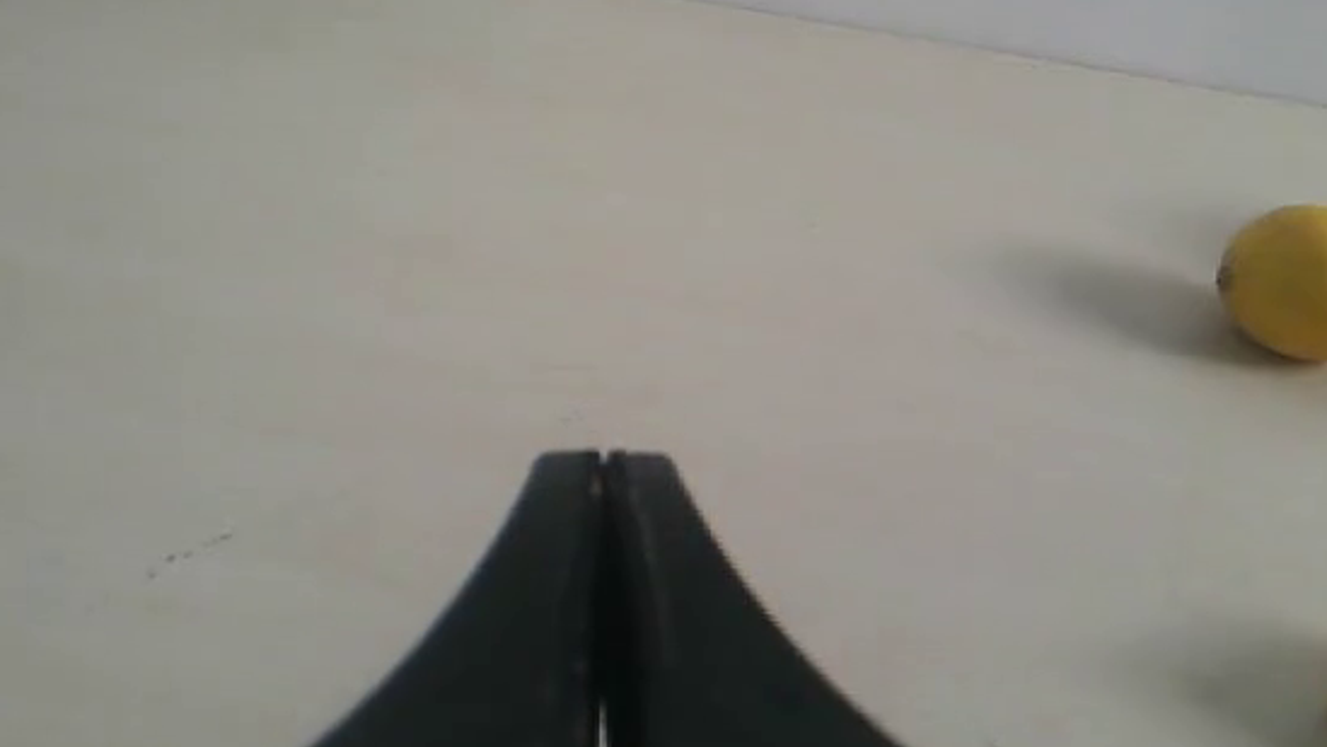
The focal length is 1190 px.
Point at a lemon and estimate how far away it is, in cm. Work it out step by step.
Pixel: (1304, 279)
Edges: (1297, 206), (1297, 361)
Span in the image = 361 - 206 = 155 px
Real span: about 5.8 cm
Depth = focal length * real span / span in the image = 1190 * 5.8 / 155 = 44.5 cm
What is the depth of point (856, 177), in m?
0.534
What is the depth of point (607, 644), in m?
0.098
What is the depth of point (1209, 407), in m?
0.434
